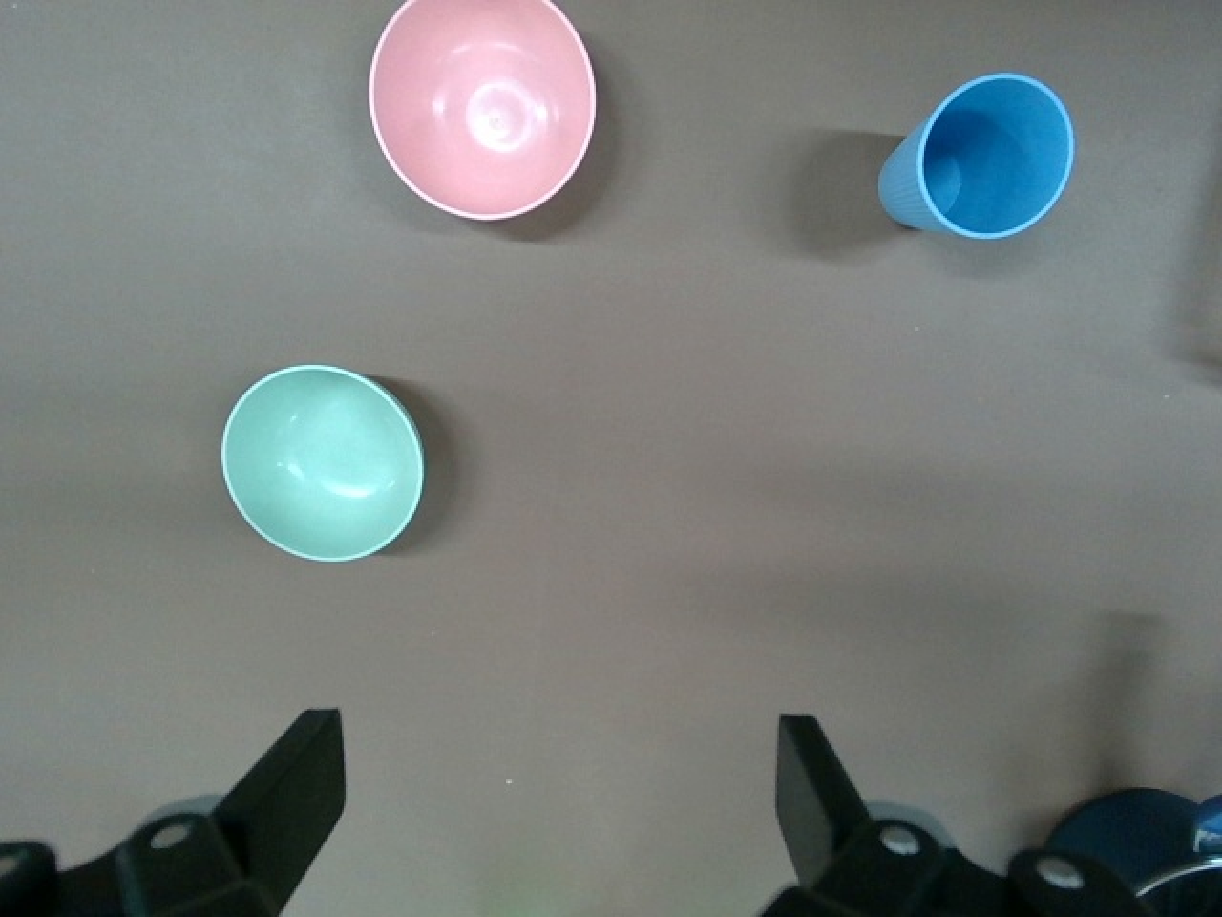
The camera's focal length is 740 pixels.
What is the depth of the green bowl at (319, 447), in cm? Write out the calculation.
Actual size ≈ 13.3 cm
Edges: (222, 463), (422, 463)
Size in the image = 422 − 222 = 200 px
Distance from the camera = focal length × actual size ÷ size in the image = 740 × 13.3 ÷ 200 = 49.2 cm
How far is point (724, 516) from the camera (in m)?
0.55
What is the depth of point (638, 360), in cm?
52.6
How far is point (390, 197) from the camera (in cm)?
50.4
